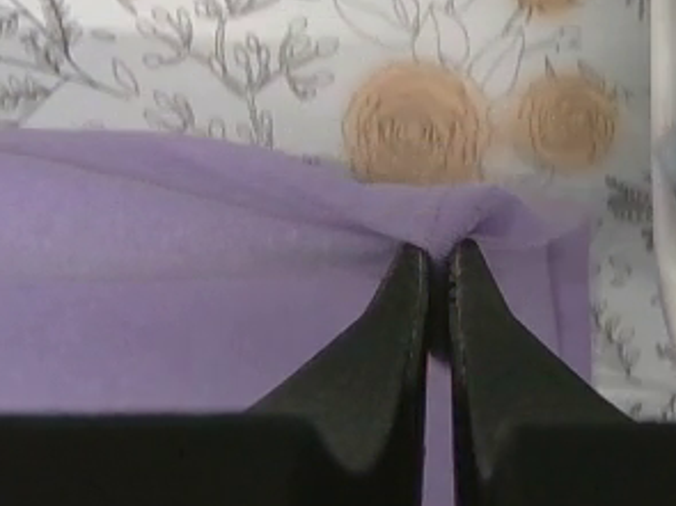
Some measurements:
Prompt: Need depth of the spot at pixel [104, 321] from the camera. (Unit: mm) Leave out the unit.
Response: 218

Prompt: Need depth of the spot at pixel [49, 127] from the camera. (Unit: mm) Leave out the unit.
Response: 256

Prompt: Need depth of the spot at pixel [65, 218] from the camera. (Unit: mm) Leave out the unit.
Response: 217

